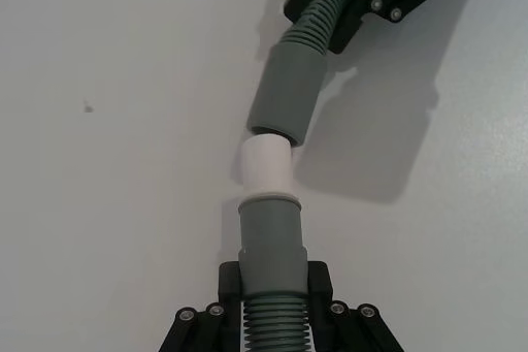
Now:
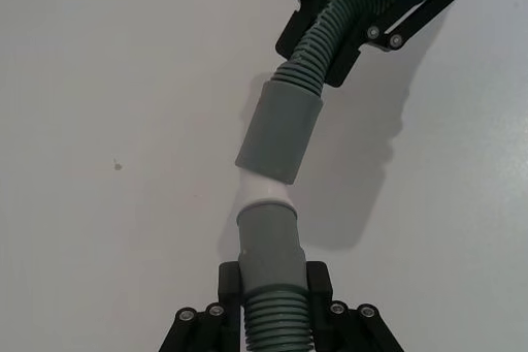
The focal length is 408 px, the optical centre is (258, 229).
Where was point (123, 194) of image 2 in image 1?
[95, 143]
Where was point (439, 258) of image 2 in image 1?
[452, 226]
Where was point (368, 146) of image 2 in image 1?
[378, 97]
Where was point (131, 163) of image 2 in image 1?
[105, 108]
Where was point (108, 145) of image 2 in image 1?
[79, 86]
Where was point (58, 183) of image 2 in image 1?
[19, 128]
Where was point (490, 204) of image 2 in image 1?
[510, 168]
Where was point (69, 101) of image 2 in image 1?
[32, 34]
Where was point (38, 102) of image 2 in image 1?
out of view
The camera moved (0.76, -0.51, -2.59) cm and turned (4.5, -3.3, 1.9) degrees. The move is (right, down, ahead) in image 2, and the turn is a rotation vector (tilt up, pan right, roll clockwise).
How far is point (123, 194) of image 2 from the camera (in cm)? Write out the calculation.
Same point in image 1: (95, 143)
Lens distortion: small
Without the rotation = (95, 143) rotated by (-4.5, 3.3, -1.9) degrees = (121, 182)
Parallax in y = 182 - 194 = -12 px
Pixels from centre = 182 - 229 = -47 px
Depth = (focal length · move down - pixels from centre · move ahead) / parallax = (408 · (-0.51) - (-47) · (-2.59)) / (-12) = (-208.08 - 121.73) / (-12) = -329.81 / (-12) = 27.5 cm
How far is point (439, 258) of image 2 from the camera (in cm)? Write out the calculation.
Same point in image 1: (452, 226)
Lens distortion: small
Without the rotation = (452, 226) rotated by (-4.5, 3.3, -1.9) degrees = (482, 251)
Parallax in x = 482 - 439 = 43 px
Pixels from centre = 482 - 258 = 224 px
Depth = (focal length · move right - pixels from centre · move ahead) / parallax = (408 · 0.76 - 224 · (-2.59)) / 43 = (310.08 - (-580.16)) / 43 = 890.24 / 43 = 20.7 cm
